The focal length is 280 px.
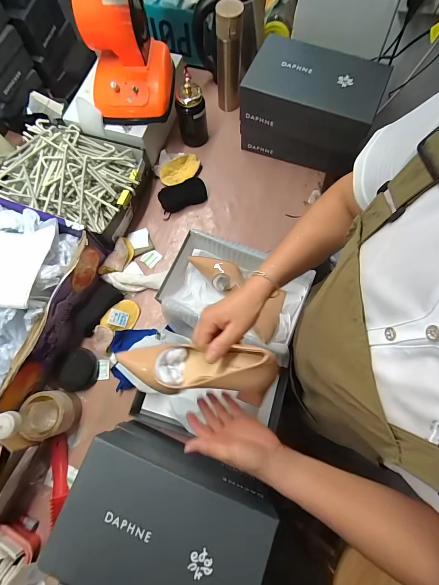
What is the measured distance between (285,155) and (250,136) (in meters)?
0.109

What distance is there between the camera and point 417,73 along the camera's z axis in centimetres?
68.3

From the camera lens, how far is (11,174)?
694 millimetres

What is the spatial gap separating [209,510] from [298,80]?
0.840m

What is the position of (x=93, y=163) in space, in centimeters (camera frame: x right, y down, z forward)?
(-30.9, -31.7, 68.9)

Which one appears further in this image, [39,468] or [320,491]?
[39,468]

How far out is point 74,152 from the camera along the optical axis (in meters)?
0.681

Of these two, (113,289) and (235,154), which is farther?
(235,154)

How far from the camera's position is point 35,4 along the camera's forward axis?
2.358 feet

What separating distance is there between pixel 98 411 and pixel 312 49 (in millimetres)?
953

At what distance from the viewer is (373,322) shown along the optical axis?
270 mm

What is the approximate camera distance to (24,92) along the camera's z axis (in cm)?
77.6

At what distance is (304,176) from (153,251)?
454mm

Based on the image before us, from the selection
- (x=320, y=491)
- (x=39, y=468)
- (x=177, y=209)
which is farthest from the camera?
(x=177, y=209)

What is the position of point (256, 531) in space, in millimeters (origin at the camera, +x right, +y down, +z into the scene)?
(53, 338, 398)

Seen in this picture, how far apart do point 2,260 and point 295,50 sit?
78.5 cm

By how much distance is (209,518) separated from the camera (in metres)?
0.403

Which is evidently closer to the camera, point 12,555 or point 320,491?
point 320,491

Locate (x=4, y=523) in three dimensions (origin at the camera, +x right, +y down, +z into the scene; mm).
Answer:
(-420, 452, 550)

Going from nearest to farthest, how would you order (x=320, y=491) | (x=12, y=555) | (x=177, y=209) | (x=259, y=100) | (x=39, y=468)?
(x=320, y=491) → (x=12, y=555) → (x=39, y=468) → (x=259, y=100) → (x=177, y=209)

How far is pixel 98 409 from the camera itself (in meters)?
0.630

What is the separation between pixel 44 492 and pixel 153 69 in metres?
0.975

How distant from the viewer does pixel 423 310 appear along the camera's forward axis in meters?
0.223
